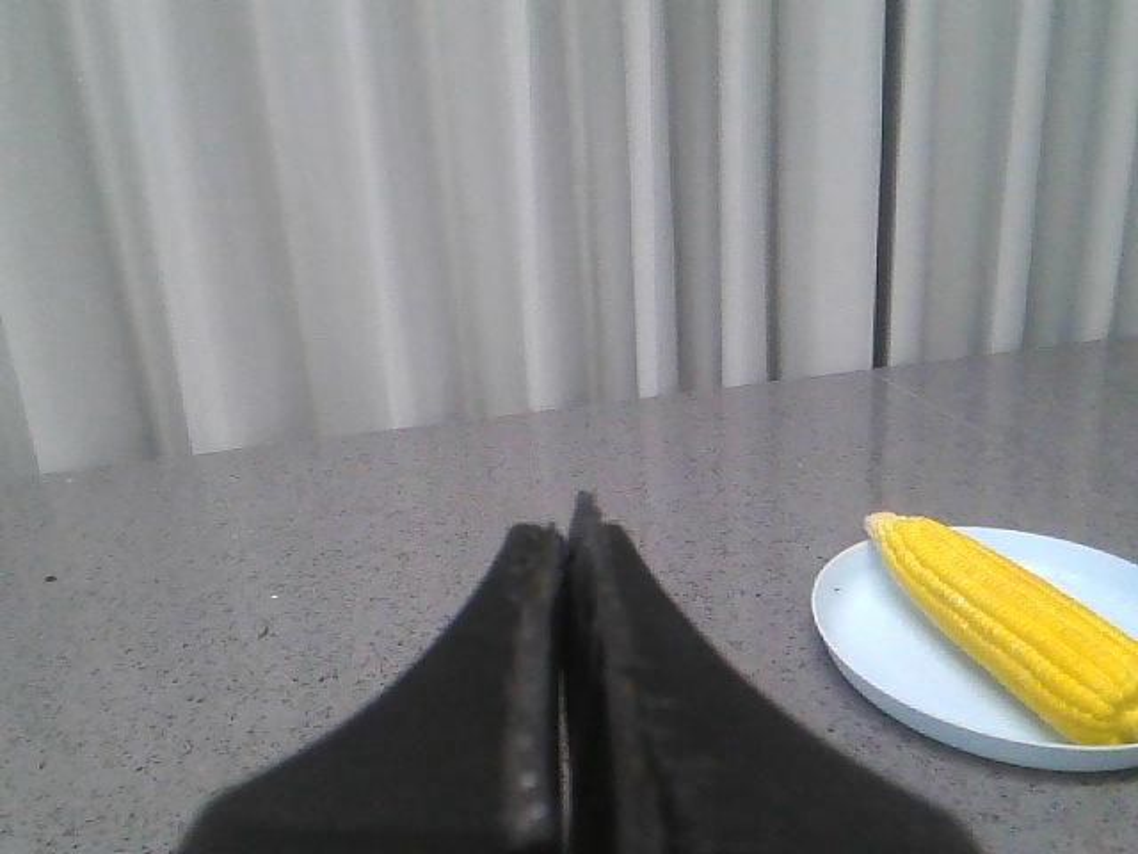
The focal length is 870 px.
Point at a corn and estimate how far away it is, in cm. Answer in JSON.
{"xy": [1069, 666], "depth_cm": 36.1}
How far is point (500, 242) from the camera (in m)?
0.791
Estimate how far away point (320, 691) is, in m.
0.443
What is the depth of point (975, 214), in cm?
87.0
